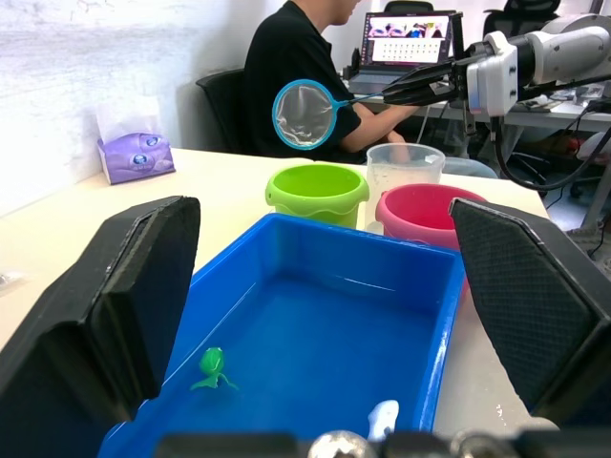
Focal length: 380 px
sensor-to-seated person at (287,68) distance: 1025 mm
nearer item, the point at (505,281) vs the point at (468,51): the point at (505,281)
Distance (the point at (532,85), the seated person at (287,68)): 779 mm
